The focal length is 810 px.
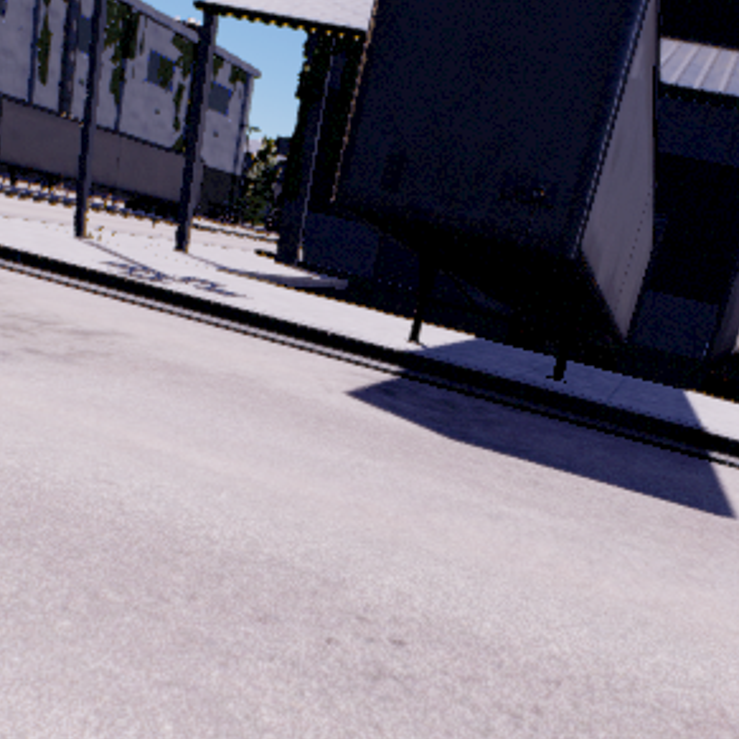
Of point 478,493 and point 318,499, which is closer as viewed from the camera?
point 318,499

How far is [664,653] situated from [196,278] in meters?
12.6

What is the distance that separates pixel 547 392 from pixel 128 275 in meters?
6.38

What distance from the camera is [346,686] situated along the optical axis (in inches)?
110

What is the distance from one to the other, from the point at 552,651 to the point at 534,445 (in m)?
4.64

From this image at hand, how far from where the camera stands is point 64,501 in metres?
4.05

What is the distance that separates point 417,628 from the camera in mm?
3368

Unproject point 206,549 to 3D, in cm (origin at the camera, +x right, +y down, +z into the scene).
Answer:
(-76, 86, 379)

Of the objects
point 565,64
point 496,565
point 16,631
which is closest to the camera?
point 16,631

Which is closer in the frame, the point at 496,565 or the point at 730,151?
the point at 496,565

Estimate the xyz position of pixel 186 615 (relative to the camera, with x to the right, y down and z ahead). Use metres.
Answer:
(-0.71, 0.97, 3.11)

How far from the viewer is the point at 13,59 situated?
65.0m

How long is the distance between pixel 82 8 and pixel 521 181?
70.7m

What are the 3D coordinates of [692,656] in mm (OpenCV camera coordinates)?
(1546, 1372, 3612)

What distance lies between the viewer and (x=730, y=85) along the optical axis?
1732 cm

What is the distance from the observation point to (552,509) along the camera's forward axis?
573 centimetres

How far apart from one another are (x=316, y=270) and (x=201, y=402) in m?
19.8

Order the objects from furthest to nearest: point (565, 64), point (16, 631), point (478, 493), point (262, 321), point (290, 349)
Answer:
point (262, 321) → point (290, 349) → point (565, 64) → point (478, 493) → point (16, 631)

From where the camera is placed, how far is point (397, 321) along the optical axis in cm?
1550

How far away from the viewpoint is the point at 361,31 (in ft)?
62.1

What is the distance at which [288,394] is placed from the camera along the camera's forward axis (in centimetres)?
784

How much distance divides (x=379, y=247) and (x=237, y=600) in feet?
74.5

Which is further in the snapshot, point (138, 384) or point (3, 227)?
point (3, 227)
